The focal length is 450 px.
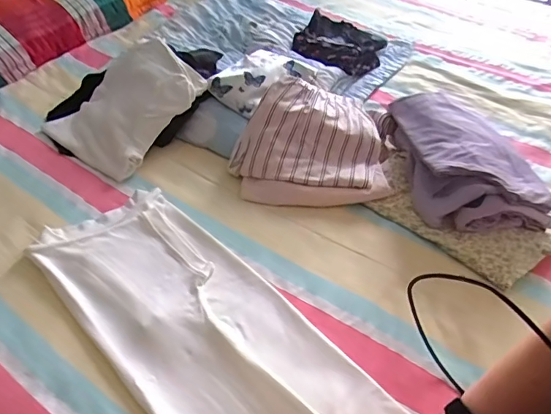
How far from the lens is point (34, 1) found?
3.339 ft

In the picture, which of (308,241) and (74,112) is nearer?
(308,241)

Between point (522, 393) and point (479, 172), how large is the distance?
1.171 feet

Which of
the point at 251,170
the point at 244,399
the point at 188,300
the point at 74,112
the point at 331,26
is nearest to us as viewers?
the point at 244,399

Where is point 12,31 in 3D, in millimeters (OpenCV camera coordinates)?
(-557, -371, 953)

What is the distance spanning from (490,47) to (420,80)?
27.9 cm

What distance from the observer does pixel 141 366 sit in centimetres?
52.1

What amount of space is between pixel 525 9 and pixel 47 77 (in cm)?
150.5

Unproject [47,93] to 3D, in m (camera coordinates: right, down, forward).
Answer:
(-0.468, -0.233, 0.920)

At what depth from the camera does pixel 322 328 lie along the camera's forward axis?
573 millimetres

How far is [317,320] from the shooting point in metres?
0.582

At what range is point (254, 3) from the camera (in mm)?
1133

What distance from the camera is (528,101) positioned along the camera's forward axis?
1008 mm

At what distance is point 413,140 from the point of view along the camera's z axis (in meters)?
0.736

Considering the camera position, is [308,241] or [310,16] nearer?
[308,241]

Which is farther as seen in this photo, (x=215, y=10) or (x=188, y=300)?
(x=215, y=10)

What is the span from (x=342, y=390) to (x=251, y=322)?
13.7cm

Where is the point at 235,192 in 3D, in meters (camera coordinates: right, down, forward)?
(-0.067, -0.024, 0.756)

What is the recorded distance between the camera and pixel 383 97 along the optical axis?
0.977m

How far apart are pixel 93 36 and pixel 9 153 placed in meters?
0.453

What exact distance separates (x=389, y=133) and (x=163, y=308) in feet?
1.706

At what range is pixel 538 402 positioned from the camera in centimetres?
38.6

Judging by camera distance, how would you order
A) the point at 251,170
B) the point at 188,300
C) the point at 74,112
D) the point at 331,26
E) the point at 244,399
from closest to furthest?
the point at 244,399, the point at 188,300, the point at 251,170, the point at 74,112, the point at 331,26
